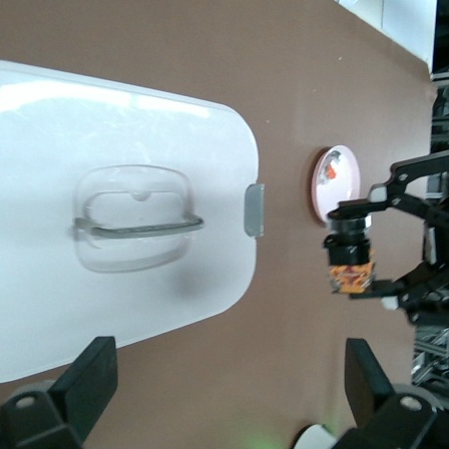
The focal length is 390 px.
Lateral offset, tool tip to the box near (21, 298) in cm? Don't guess: give "not visible" if it isn't shown. -> left: 16.5 cm
